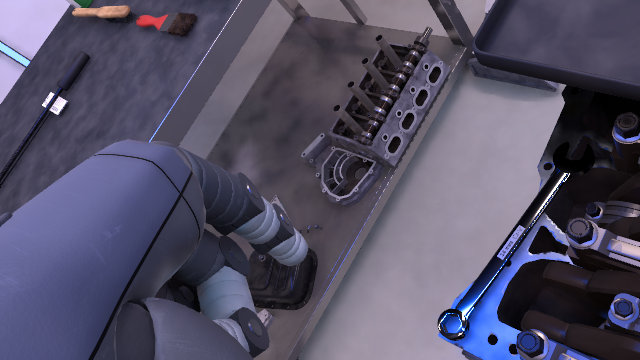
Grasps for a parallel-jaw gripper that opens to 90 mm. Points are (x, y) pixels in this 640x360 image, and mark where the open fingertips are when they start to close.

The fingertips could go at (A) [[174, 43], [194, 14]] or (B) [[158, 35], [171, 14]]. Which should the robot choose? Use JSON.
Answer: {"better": "B", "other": "off_balance"}

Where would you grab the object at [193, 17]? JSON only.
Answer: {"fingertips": [[158, 39], [177, 11]]}

